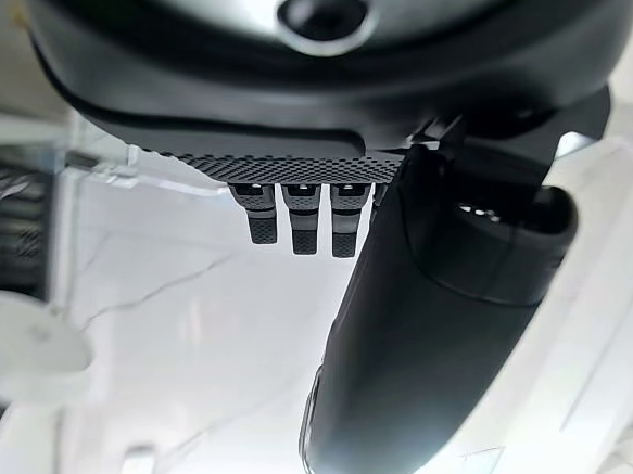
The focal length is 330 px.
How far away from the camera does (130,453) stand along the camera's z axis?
0.845m

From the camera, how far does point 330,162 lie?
89 mm

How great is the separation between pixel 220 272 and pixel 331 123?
81.4cm

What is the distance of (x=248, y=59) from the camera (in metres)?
0.052

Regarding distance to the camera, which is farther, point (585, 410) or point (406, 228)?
point (585, 410)

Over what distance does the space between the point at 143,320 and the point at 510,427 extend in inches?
48.91

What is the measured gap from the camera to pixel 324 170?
0.100 metres

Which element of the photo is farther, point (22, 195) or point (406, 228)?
point (22, 195)

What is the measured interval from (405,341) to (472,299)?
0.019m

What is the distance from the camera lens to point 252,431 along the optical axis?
999mm

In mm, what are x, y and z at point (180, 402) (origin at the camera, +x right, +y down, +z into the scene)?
(-361, 444, 880)

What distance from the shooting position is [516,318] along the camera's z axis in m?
0.067

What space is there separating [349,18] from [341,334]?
0.230ft

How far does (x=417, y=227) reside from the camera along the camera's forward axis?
67 mm

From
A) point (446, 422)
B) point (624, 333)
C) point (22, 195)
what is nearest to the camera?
point (446, 422)

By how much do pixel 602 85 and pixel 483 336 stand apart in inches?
2.00

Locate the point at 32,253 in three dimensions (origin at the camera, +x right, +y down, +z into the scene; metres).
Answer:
(-0.444, 0.026, 0.533)

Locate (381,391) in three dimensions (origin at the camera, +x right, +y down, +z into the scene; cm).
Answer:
(1.7, 4.0, 8.2)

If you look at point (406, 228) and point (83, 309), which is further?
point (83, 309)

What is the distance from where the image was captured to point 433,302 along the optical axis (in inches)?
2.70

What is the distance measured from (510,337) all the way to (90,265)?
824 mm

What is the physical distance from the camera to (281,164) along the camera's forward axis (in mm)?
89

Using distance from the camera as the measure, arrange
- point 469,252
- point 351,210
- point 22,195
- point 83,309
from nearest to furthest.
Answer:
point 469,252 < point 351,210 < point 22,195 < point 83,309
